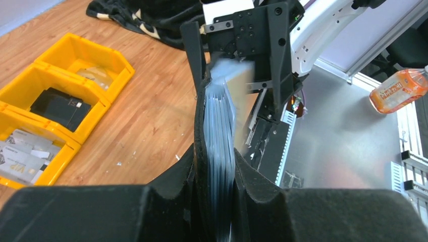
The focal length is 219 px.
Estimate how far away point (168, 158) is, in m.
0.53
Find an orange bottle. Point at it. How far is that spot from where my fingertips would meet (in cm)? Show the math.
Where the fingertips would meet: at (216, 150), depth ≈ 14.9 cm
Orange bottle: at (399, 90), depth ≈ 70.4 cm
Ahead = object depth − fingertip depth = 70.4 − 14.9 = 55.5 cm
Right of the fingertips ≈ 59.3 cm
Down from the fingertips ≈ -12.7 cm
Distance = √(ahead² + right² + down²) = √(55.5² + 59.3² + (-12.7)²) = 82.2 cm
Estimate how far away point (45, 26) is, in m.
0.64
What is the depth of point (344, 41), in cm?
78.5
